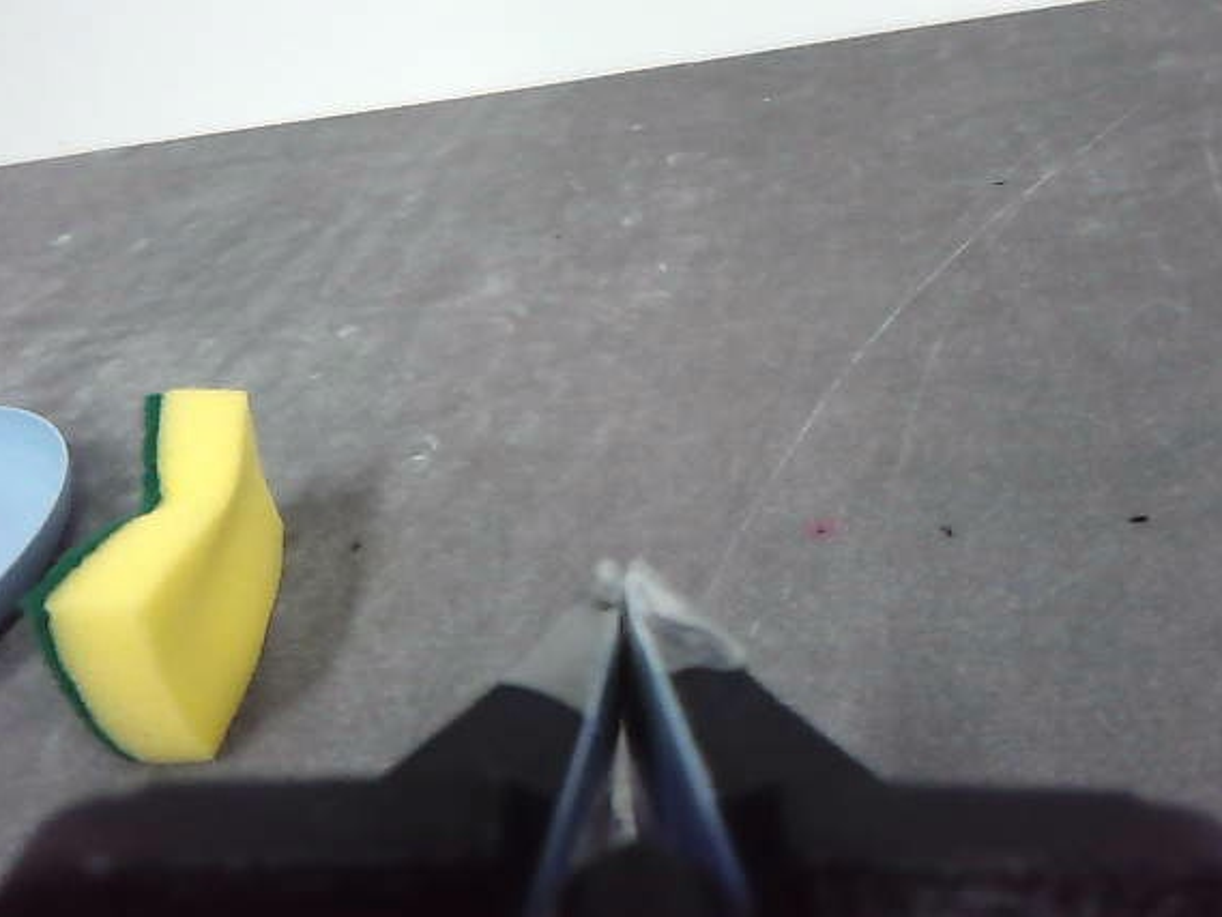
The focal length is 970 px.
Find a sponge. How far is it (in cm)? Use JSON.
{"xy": [151, 615], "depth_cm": 24.2}
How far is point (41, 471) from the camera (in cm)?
38.9
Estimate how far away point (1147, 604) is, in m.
0.257
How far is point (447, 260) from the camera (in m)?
0.523
